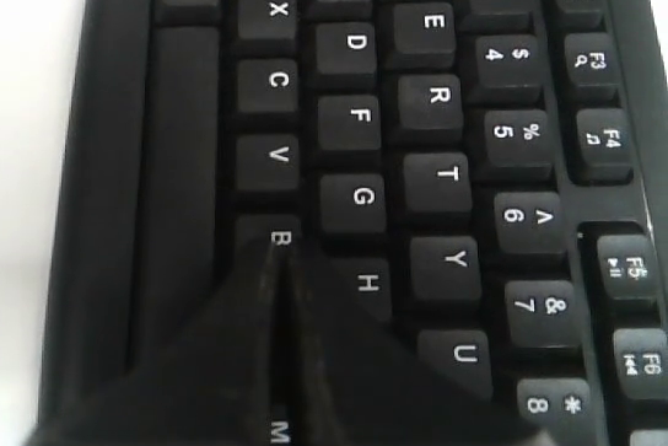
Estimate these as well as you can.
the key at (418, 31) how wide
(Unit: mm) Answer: I'd put it at 17 mm.
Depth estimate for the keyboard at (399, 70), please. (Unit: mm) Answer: It's about 145 mm away.
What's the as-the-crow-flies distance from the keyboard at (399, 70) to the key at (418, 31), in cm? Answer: I get 1.0 cm.
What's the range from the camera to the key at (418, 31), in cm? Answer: Roughly 14.6 cm.
